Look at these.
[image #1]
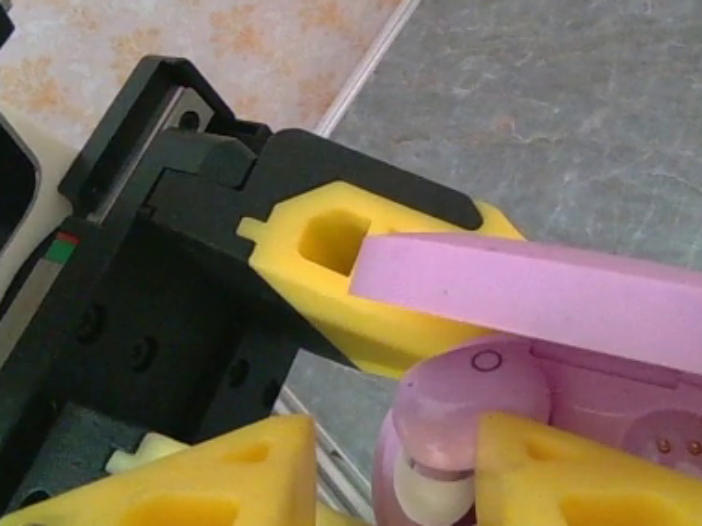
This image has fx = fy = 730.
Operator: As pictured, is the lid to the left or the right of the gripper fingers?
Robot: Right.
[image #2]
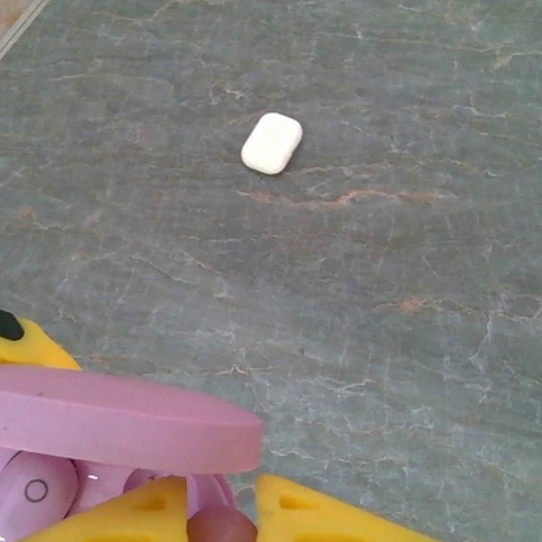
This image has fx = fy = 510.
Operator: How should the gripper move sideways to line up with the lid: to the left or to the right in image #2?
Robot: Left.
